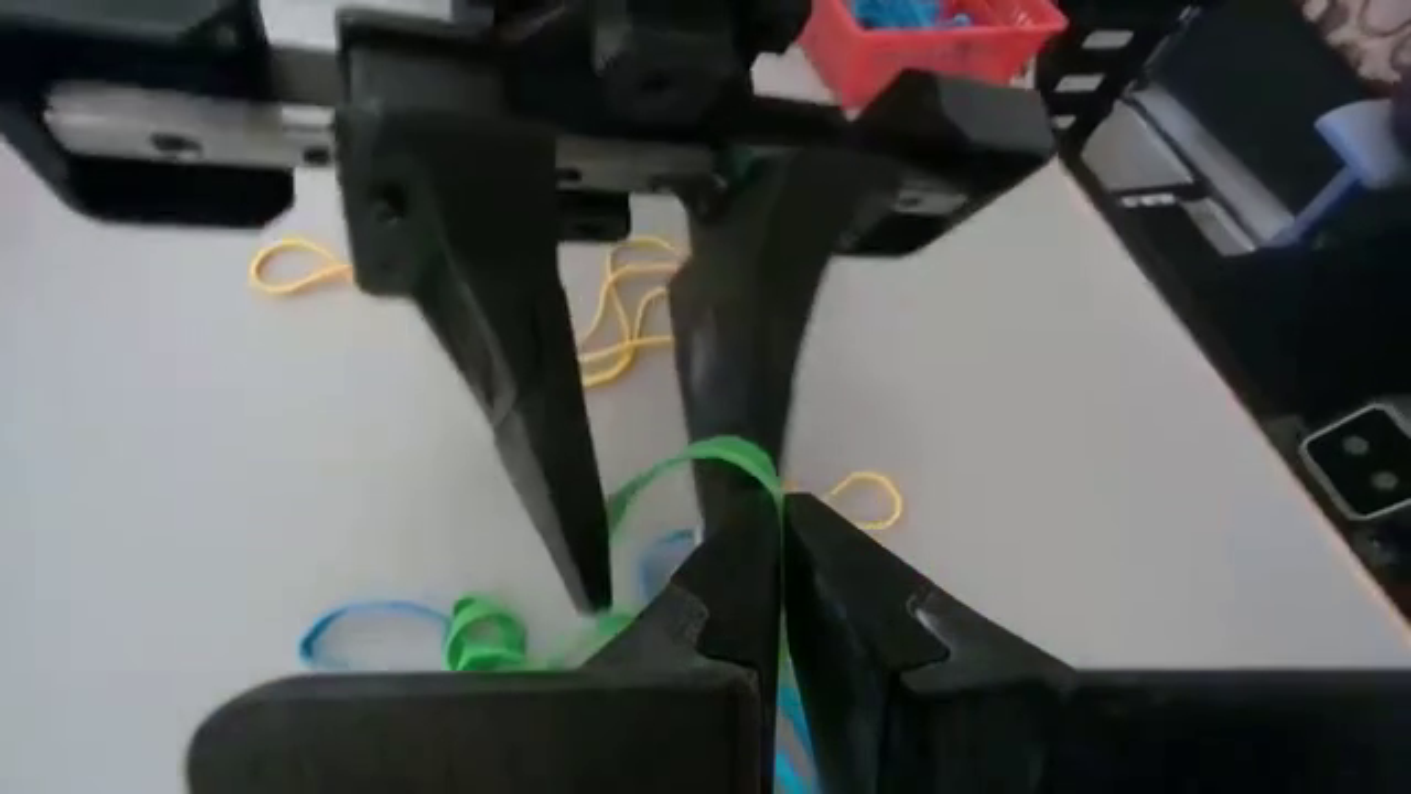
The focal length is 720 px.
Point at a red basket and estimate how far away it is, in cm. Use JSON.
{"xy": [860, 56], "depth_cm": 40.9}
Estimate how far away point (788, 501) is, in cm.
10.3
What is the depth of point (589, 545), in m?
0.12
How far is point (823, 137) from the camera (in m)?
0.15
